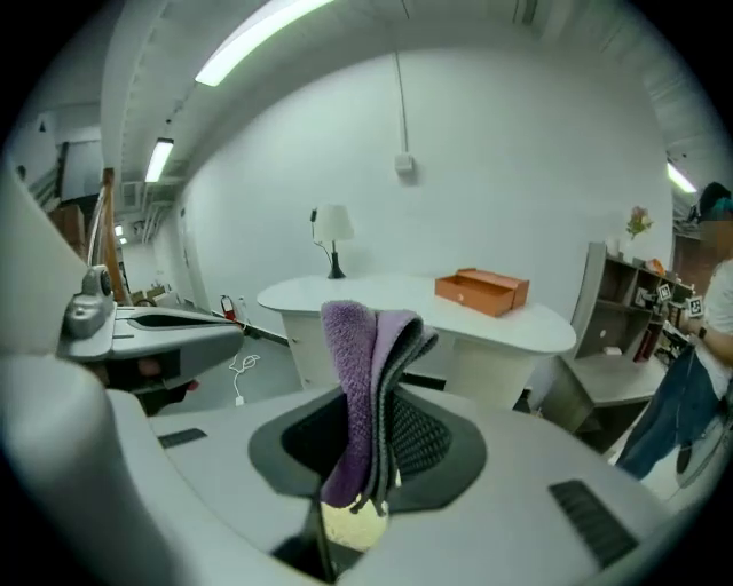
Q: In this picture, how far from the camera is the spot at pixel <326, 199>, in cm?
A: Approximately 96.8 centimeters.
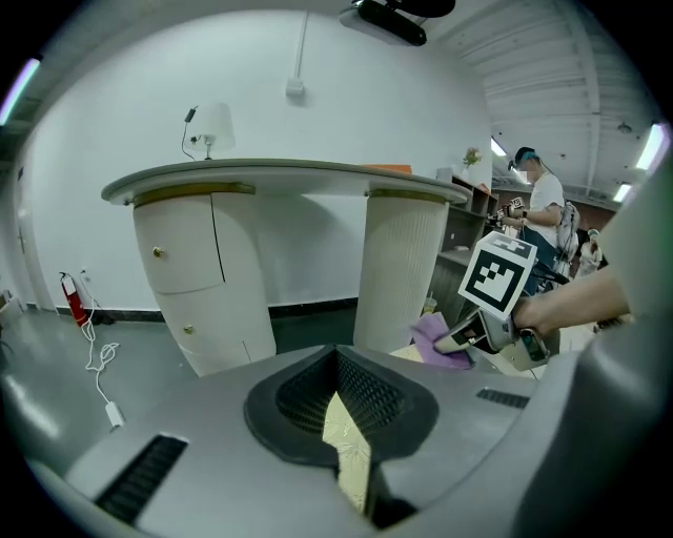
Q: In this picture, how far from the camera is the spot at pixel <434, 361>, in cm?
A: Approximately 21.8 centimeters.
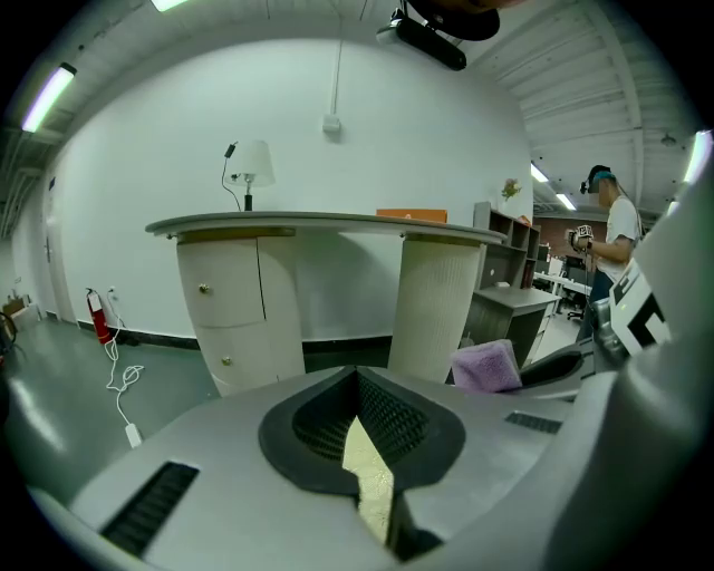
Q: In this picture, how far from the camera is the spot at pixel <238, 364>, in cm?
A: Approximately 42.0 centimeters.
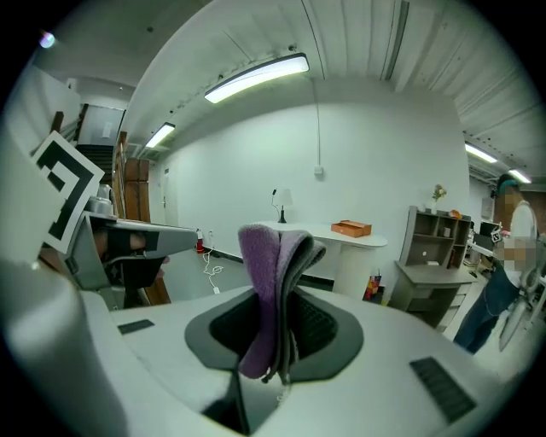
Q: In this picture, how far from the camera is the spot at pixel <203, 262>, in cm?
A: Approximately 199.2 centimeters.
